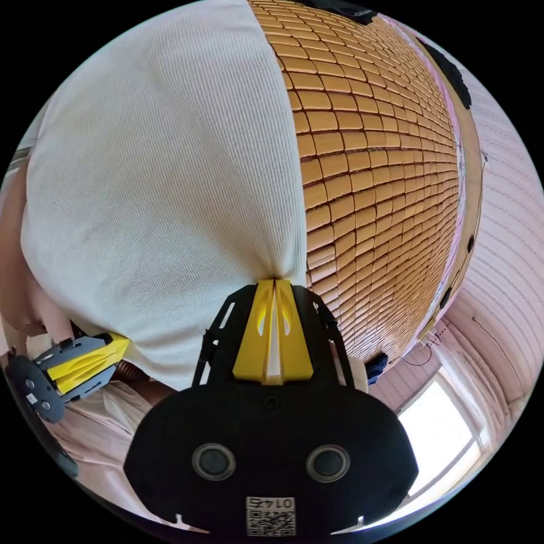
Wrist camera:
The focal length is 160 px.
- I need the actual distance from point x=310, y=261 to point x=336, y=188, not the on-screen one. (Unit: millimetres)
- About 69 millimetres.
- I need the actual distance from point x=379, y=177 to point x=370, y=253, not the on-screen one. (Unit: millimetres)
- About 85 millimetres.
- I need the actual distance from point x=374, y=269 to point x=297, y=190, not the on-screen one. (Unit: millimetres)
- About 149 millimetres.
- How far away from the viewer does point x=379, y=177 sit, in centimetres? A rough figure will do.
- Approximately 11 centimetres.
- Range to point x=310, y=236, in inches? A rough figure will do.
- Maybe 5 inches.
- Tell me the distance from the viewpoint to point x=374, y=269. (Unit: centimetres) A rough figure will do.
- Approximately 18 centimetres.
